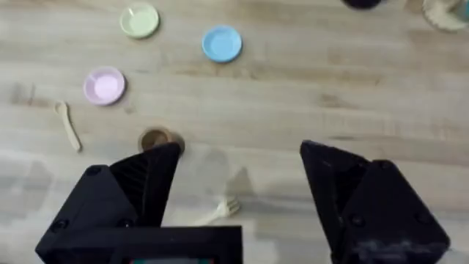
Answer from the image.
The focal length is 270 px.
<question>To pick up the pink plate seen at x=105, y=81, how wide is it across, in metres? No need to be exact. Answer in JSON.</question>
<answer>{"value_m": 0.08}</answer>
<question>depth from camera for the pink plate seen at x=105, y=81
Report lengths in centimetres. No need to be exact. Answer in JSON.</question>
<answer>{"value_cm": 53}</answer>
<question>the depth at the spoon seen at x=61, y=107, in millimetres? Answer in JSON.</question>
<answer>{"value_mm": 522}</answer>
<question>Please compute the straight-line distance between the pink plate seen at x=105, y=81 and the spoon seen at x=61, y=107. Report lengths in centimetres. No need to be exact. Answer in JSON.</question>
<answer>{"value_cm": 10}</answer>
